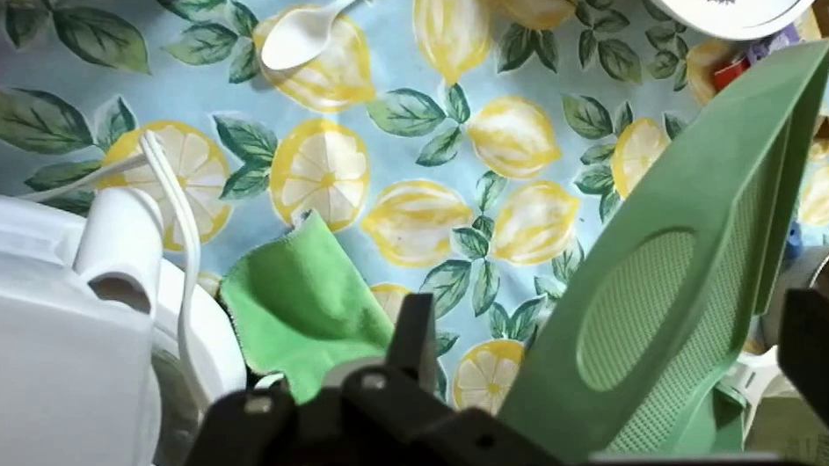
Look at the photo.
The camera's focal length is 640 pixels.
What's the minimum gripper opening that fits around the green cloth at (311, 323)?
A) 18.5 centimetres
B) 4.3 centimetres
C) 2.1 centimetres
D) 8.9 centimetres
D
